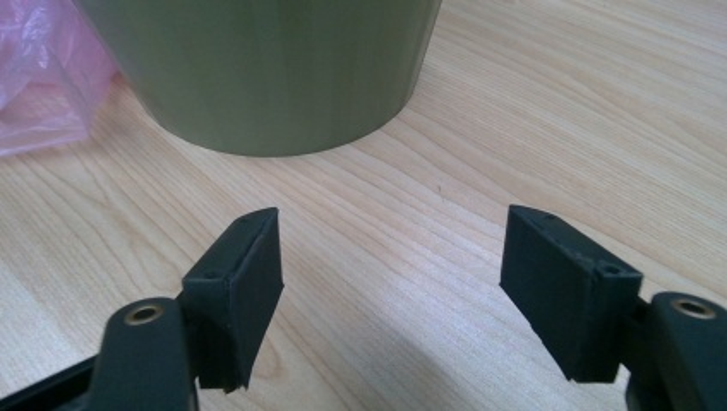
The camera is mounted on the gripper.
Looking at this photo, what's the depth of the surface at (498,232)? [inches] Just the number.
6.3

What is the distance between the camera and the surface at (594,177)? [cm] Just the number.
18.3

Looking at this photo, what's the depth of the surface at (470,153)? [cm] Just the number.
18.7

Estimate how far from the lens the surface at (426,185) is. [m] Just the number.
0.173

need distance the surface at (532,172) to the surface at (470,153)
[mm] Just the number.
31

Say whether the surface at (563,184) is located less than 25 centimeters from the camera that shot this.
Yes.

